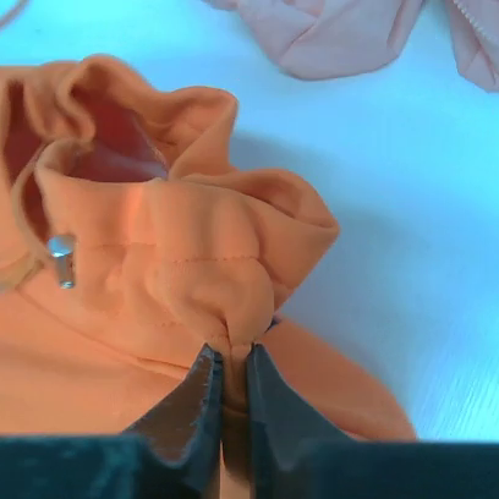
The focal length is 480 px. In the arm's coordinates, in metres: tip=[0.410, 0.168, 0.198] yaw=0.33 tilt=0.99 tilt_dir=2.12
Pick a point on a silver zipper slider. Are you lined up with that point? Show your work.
Silver zipper slider: at (61, 243)
Spot straight below the gripper: (321, 341)
Offset right in the image ≈ -0.069 m
Offset up in the image ≈ 0.039 m
Image right, in the arm's axes = (cos(yaw), sin(yaw)) = (cos(0.33), sin(0.33)) = (0.946, 0.324)
Image up, in the arm's axes = (-sin(yaw), cos(yaw)) = (-0.324, 0.946)
Move = offset right × image right + offset up × image up = -0.069 × (0.946, 0.324) + 0.039 × (-0.324, 0.946) = (-0.078, 0.015) m
Goal = tip + move = (0.410, 0.168) + (-0.078, 0.015) = (0.332, 0.183) m
Length of the move = √((-0.078)² + 0.015²) = 0.079 m
Lined up (within 0.02 m)? 0.079 ≥ 0.02, so no
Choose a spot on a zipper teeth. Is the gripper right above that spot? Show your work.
Zipper teeth: at (480, 29)
Spot straight below the gripper: (321, 341)
Offset right in the image ≈ 0.098 m
Offset up in the image ≈ 0.180 m
Image right, in the arm's axes = (cos(yaw), sin(yaw)) = (cos(0.33), sin(0.33)) = (0.946, 0.324)
Image up, in the arm's axes = (-sin(yaw), cos(yaw)) = (-0.324, 0.946)
Move = offset right × image right + offset up × image up = 0.098 × (0.946, 0.324) + 0.180 × (-0.324, 0.946) = (0.034, 0.202) m
Goal = tip + move = (0.410, 0.168) + (0.034, 0.202) = (0.444, 0.370) m
Length of the move = √(0.034² + 0.202²) = 0.205 m
Lined up (within 0.02 m)? 0.205 ≥ 0.02, so no
